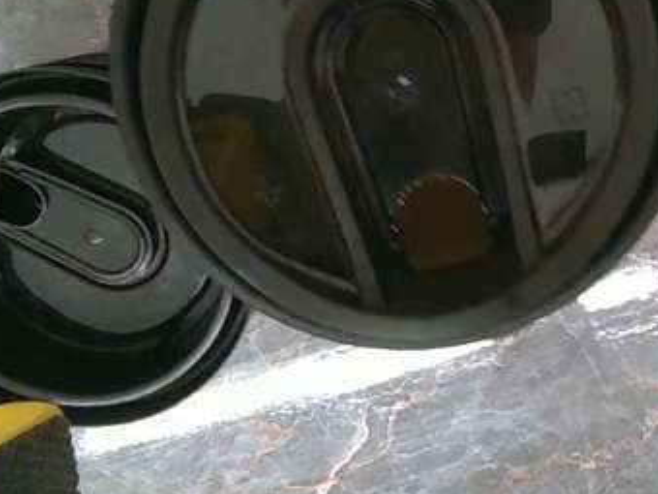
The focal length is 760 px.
To line the gripper up with the loose black lid located at (51,268), it needs to move 10.4 centimetres left.
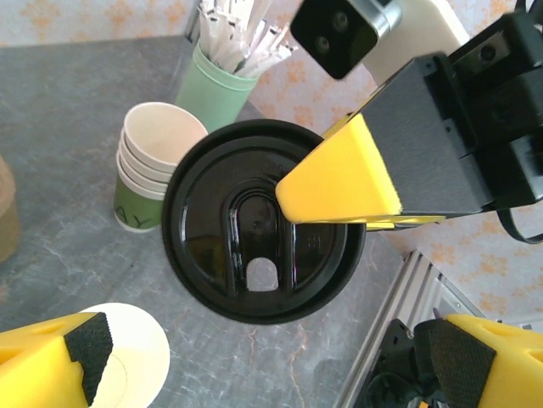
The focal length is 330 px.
To line the gripper up with the black lid located at (264,221), it needs to move 0.3 centimetres left.
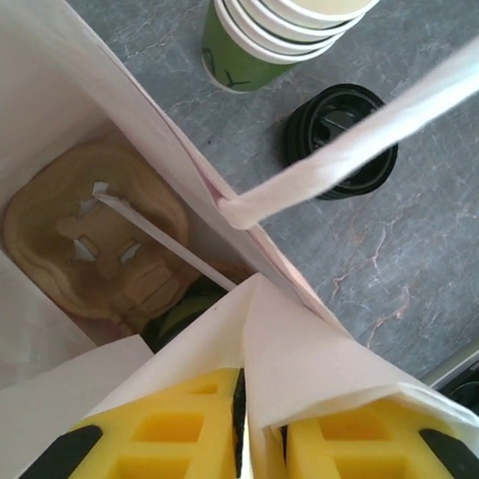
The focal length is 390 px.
To line the gripper up with the brown pulp carrier located at (100,244), it needs to move 11.8 centimetres left.
